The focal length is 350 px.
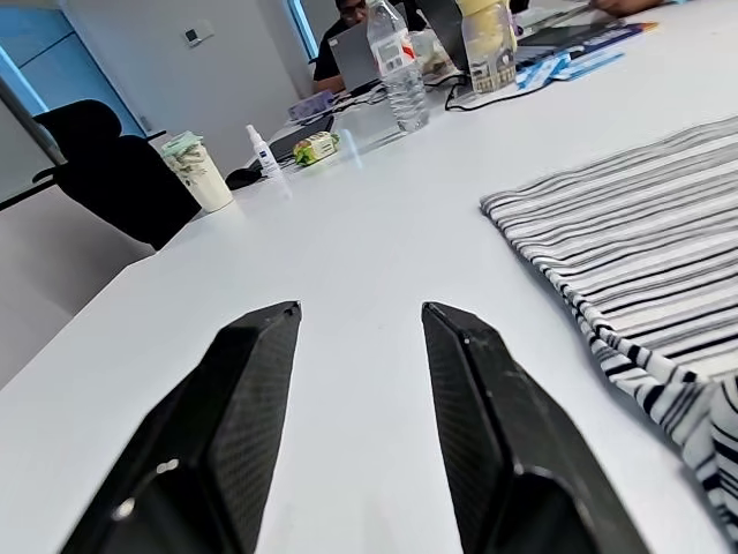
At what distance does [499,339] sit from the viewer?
71 mm

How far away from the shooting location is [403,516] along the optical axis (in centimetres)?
15.9

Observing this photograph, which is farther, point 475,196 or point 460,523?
point 475,196

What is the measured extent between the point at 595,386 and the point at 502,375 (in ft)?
0.45

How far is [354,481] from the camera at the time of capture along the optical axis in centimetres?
18.0

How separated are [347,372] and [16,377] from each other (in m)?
0.54

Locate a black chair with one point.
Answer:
[117, 173]

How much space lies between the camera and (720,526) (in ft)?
0.38

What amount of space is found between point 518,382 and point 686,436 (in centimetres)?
12.3

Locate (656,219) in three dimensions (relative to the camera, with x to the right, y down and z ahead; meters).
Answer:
(0.191, -0.051, 0.235)

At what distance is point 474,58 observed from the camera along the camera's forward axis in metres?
0.66

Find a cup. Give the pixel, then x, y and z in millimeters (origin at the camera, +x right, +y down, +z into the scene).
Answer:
(198,173), at (-373, -263, 754)

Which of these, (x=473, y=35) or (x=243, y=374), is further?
(x=473, y=35)

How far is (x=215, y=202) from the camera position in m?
0.79

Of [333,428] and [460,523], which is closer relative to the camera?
[460,523]

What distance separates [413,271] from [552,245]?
0.11m

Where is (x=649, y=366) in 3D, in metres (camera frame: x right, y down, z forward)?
(0.120, 0.030, 0.151)

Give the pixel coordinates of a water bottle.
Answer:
(394, 67)

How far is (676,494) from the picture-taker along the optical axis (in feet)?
0.42

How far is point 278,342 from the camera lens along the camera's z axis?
0.08 metres
